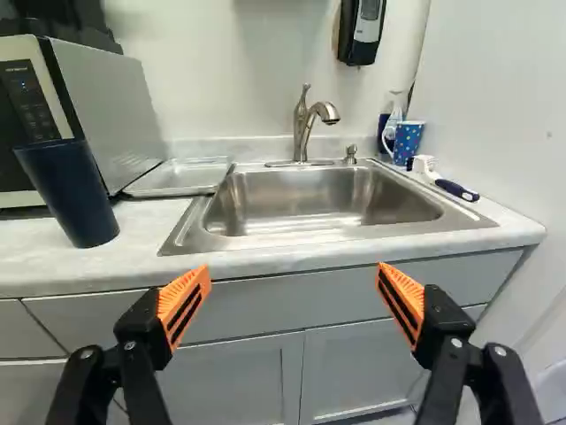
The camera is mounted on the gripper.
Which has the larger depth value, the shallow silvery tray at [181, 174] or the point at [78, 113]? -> shallow silvery tray at [181, 174]
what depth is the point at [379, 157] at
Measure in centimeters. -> 87.1
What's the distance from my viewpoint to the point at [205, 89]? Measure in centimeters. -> 72.7
